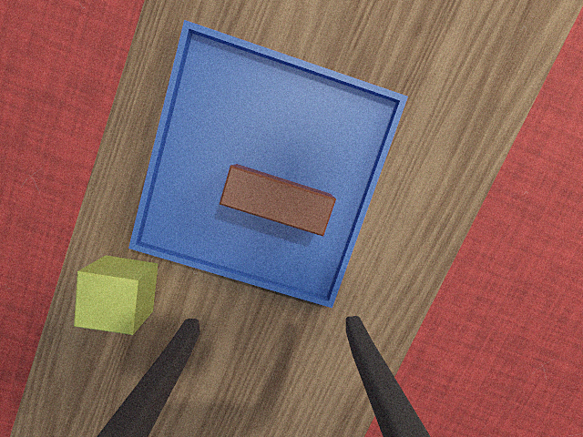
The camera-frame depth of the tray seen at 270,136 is 10.0 inches.
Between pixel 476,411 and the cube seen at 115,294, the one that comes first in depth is the cube seen at 115,294.
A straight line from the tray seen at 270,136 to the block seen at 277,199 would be 2.1 inches long.
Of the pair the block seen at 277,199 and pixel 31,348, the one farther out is pixel 31,348.
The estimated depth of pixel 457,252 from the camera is 10.9 inches.
